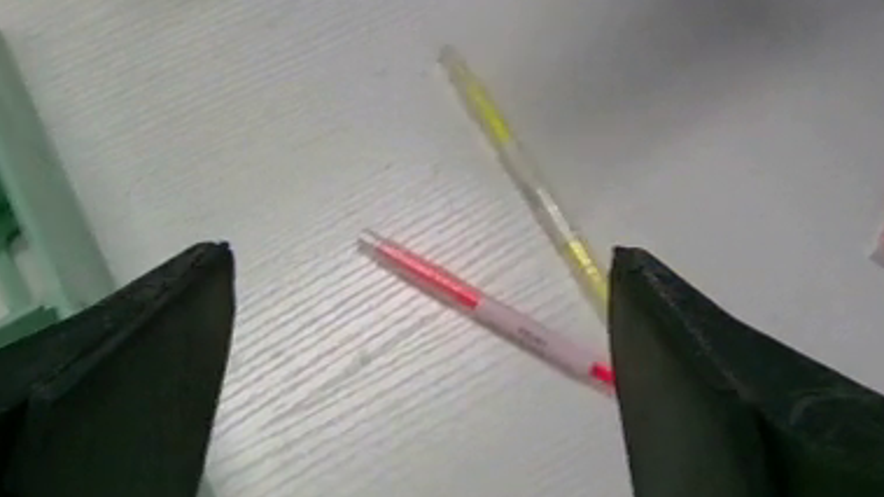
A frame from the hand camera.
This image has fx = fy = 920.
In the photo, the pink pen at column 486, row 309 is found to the right of the gripper.
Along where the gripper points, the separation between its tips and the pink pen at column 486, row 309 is 97 millimeters.
